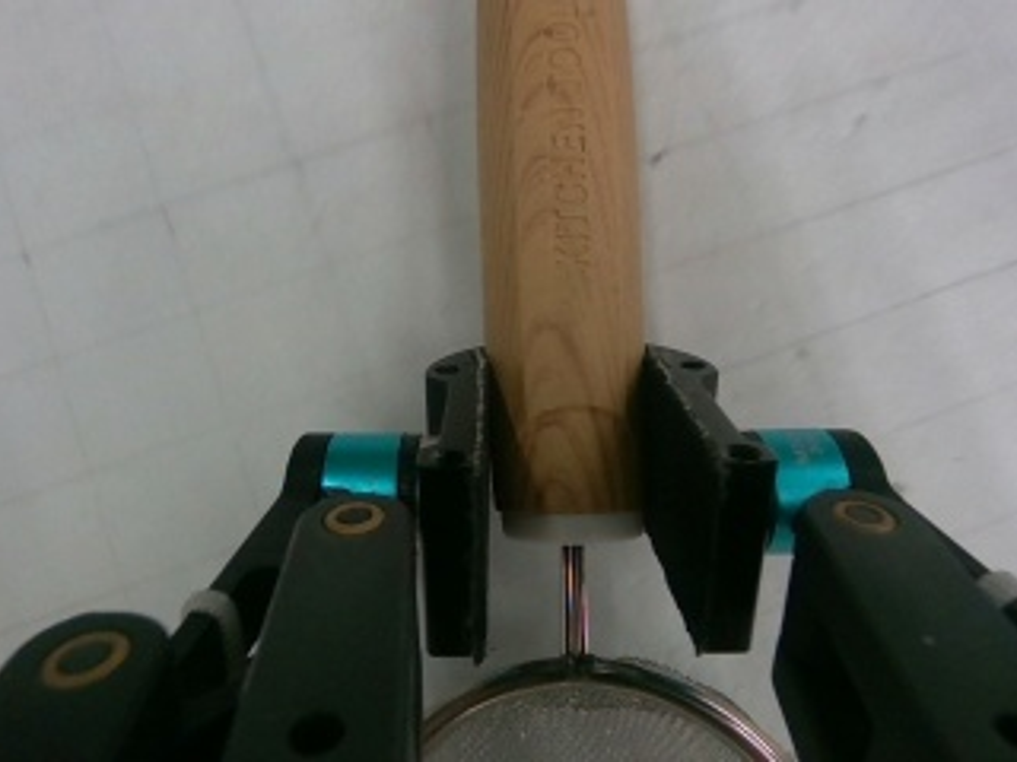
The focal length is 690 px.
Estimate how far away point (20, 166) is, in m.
0.12
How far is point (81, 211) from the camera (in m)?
0.12
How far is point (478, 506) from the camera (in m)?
0.07
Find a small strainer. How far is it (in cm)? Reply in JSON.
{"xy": [570, 706], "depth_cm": 8.9}
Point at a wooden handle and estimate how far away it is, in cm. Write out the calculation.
Position in the image: (554, 77)
Endpoints: (485, 272), (641, 268)
Span in pixels = √((641 - 485)² + (272 - 268)²) = 156 px
True span ≈ 2.1 cm
Depth = focal length · true span / span in pixels = 690 · 2.1 / 156 = 9.3 cm
